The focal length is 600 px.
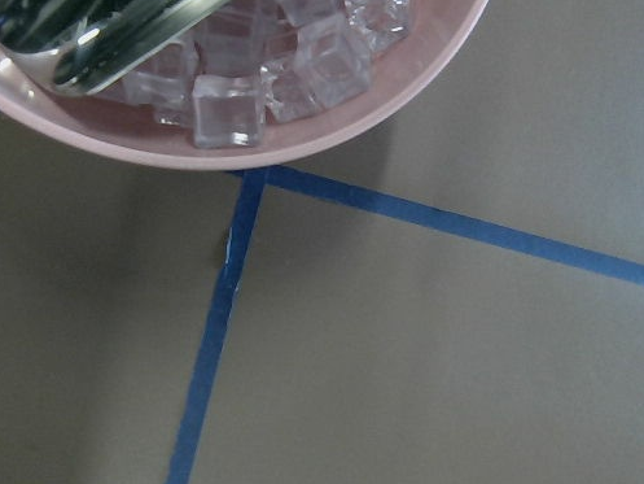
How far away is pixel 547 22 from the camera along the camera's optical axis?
0.30 m

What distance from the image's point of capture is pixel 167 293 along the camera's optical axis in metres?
0.26

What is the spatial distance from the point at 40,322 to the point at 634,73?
1.010ft

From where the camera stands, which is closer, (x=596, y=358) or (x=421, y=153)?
(x=421, y=153)

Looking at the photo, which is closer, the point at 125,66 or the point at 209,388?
the point at 125,66

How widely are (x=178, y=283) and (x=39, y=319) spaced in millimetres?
59

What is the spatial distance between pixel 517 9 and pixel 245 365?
215 mm

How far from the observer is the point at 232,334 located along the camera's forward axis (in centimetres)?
26.8

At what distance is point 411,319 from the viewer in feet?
0.93

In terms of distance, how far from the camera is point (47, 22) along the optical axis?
193 mm

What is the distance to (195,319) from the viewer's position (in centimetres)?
26.5

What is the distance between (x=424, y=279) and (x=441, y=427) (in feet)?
0.23

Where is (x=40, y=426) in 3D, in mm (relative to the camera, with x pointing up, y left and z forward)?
(-78, 119, 253)

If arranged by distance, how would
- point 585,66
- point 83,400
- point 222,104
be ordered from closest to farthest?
point 222,104
point 83,400
point 585,66

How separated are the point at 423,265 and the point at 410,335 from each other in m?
0.03

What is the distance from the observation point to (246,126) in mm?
219

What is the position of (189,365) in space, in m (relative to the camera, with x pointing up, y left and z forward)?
(-0.054, 0.058, 0.265)

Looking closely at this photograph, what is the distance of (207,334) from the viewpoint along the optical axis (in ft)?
0.87

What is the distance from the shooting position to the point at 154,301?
26.1cm

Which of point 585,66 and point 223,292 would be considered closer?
point 223,292

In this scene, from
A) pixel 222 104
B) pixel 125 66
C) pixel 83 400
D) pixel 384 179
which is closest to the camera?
pixel 125 66

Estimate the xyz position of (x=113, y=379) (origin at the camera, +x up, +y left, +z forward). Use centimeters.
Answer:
(-5.9, 9.0, 25.8)

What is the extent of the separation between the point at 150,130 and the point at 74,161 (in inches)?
2.41
